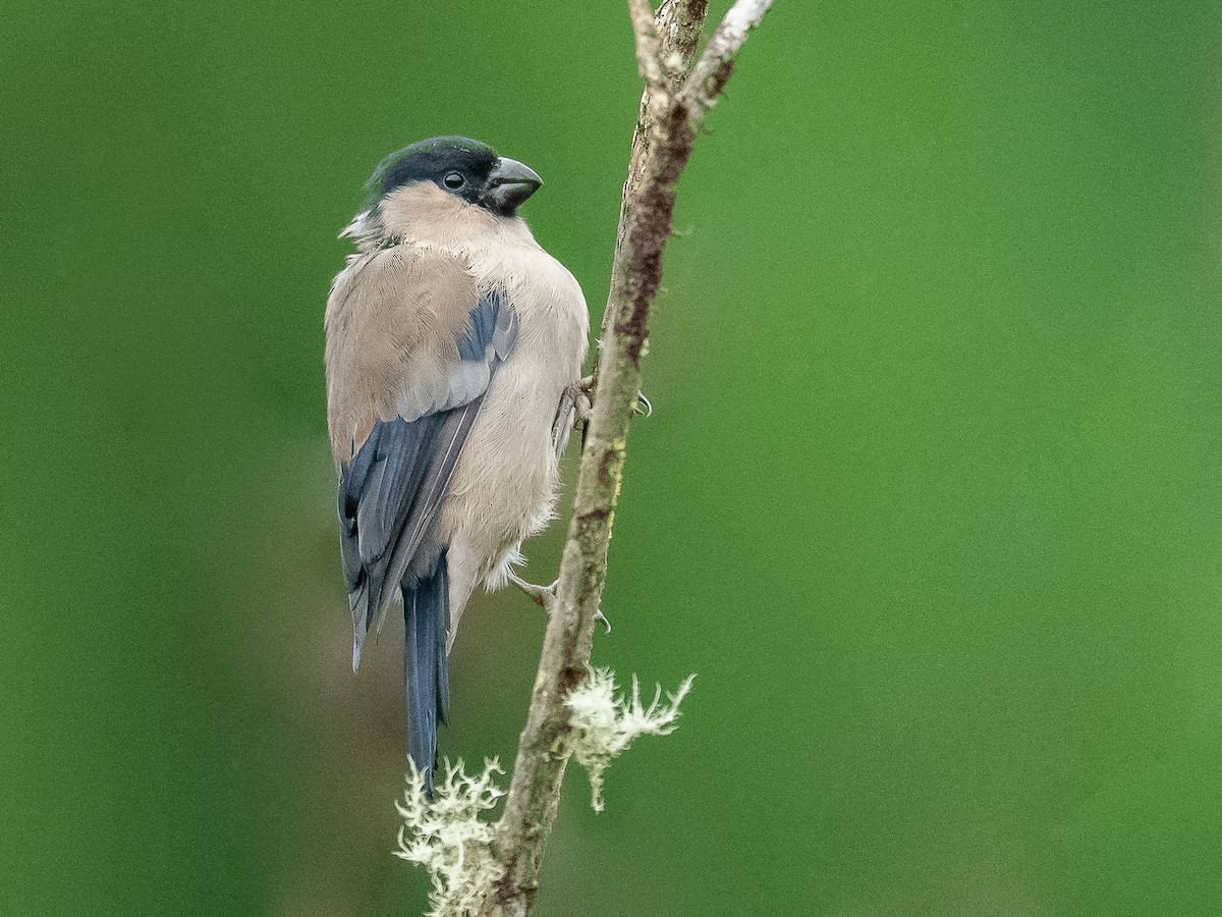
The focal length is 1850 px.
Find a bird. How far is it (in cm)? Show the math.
Location: (446, 399)
Endpoints: (427, 787), (465, 141)
Span in pixels = √((465 − 427)² + (787 − 141)²) = 647 px
Actual span ≈ 14.4 cm
Depth = focal length × actual span / span in pixels = 1850 × 14.4 / 647 = 41.2 cm
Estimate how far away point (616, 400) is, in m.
0.297
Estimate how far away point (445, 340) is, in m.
0.411
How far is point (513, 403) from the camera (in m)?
0.410
